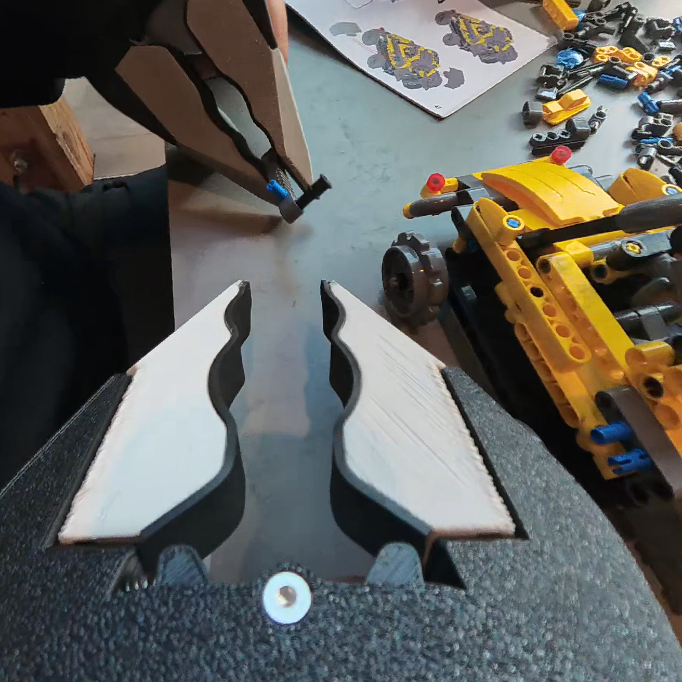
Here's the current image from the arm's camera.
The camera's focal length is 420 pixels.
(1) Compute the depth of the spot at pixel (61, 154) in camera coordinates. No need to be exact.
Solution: 90 centimeters
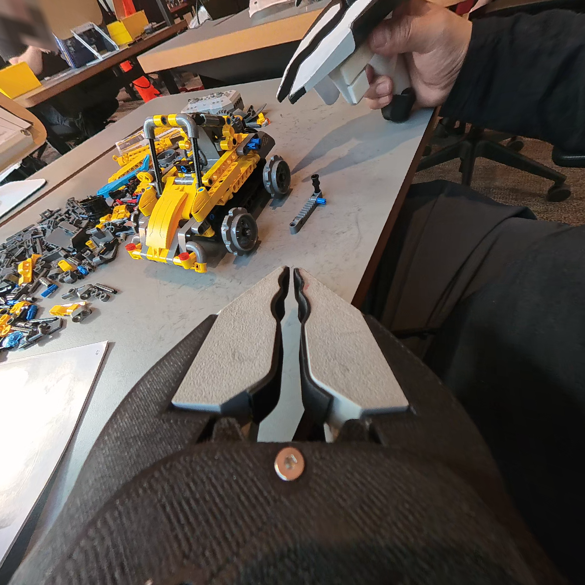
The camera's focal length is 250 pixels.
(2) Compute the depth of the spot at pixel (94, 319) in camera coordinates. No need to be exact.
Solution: 22 centimeters
